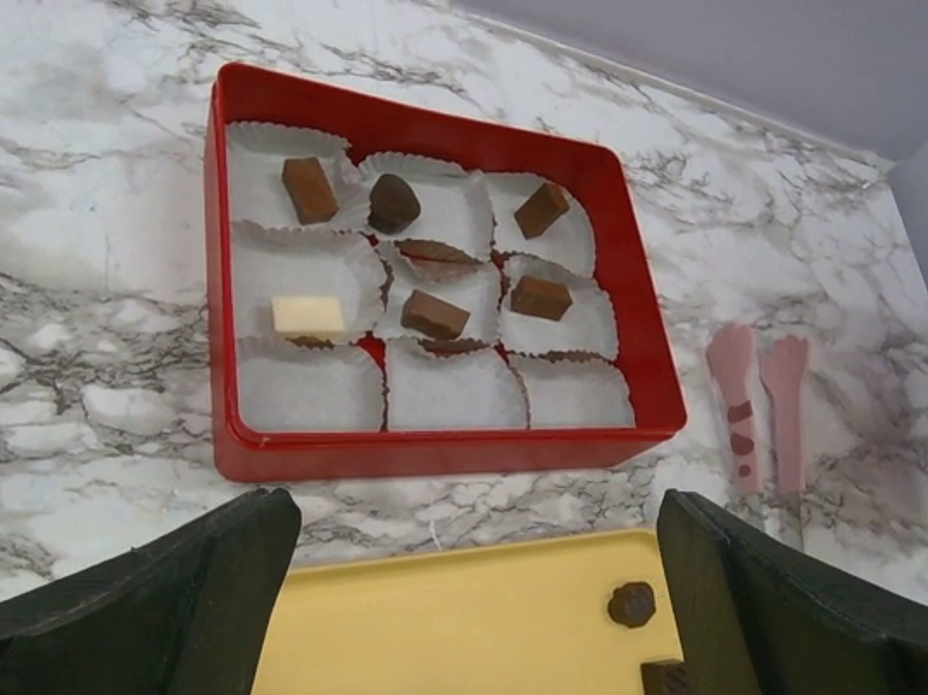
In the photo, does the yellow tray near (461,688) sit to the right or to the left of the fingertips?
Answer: Left.
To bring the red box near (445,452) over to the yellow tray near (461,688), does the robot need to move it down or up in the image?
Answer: Down.
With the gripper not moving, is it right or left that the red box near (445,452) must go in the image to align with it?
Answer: Right.
